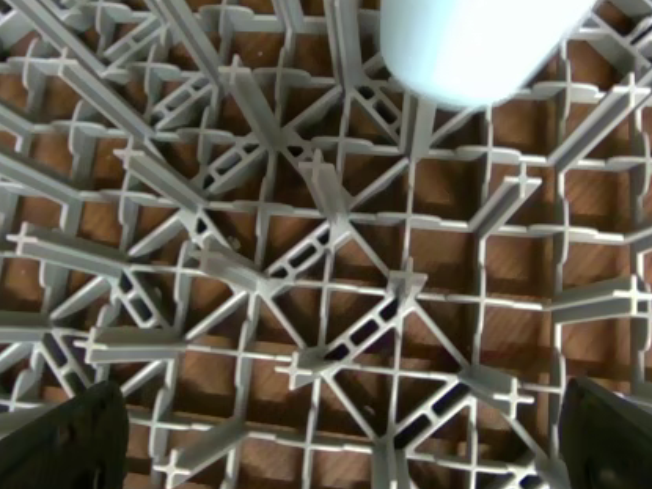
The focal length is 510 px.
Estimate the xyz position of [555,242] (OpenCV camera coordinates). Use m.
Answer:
(0.114, -0.001, 0.251)

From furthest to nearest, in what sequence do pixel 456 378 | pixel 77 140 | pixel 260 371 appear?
pixel 77 140
pixel 260 371
pixel 456 378

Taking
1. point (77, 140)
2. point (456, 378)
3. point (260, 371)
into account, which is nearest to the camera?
point (456, 378)

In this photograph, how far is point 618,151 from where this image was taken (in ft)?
0.863

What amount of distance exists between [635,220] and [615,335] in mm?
57

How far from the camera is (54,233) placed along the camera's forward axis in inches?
8.42

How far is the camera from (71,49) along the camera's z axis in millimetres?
267

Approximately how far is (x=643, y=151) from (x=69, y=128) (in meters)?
0.305

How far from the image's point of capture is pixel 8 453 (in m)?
0.068

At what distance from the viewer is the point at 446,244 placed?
26.7cm

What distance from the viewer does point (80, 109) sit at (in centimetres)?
28.4

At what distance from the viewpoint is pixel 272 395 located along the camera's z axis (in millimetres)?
260

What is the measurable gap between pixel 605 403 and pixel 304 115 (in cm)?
22.1

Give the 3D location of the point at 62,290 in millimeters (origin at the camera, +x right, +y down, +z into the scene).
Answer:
(-143, 25, 277)

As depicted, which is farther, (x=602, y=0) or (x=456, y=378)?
(x=602, y=0)

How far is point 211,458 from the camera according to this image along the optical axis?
194 millimetres

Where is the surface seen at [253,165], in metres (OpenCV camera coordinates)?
(-0.039, -0.043, 0.277)

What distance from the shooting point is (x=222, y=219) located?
278mm

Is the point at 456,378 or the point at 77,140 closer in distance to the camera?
the point at 456,378

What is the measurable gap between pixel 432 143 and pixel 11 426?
0.226 metres

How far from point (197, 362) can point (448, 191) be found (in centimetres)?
16.0

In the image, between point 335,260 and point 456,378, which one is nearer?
point 456,378

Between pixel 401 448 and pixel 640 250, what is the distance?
146mm
